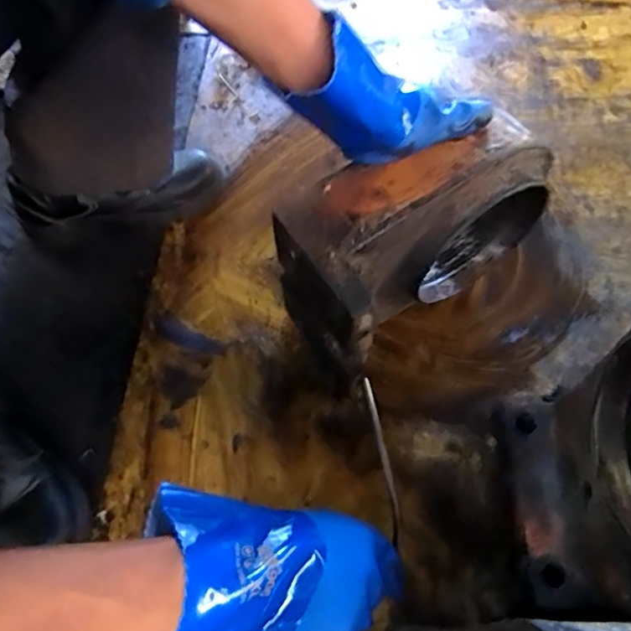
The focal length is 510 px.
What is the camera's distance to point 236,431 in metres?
0.58

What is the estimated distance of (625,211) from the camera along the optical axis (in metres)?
0.79

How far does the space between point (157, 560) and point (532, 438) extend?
0.42m

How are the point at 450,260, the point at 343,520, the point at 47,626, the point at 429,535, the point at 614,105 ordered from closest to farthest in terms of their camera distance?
1. the point at 47,626
2. the point at 343,520
3. the point at 429,535
4. the point at 450,260
5. the point at 614,105

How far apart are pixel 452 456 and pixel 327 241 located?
289 mm

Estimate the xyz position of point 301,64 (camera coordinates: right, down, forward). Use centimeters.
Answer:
(-1.2, -19.9, 41.4)

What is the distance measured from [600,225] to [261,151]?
52.0 centimetres

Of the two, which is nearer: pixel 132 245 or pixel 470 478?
pixel 470 478

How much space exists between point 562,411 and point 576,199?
390 mm

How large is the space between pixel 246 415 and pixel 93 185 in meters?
0.34

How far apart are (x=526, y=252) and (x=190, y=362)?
1.585 ft

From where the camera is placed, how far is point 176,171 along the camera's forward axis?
0.71 meters

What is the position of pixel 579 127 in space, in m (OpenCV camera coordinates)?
(0.442, -0.314, 0.883)

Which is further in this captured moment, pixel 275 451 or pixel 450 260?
pixel 450 260

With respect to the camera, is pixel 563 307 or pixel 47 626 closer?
pixel 47 626

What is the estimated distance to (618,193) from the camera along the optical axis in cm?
80.6

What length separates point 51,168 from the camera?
0.60 m

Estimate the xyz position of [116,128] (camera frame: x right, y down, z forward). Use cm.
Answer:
(-23.5, -22.0, 60.5)

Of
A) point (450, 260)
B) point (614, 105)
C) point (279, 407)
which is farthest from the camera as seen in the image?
point (614, 105)

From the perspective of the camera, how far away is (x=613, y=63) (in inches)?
38.21

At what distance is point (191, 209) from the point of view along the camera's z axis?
0.74 meters

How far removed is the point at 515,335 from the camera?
2.148 feet

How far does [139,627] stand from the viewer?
0.26 metres
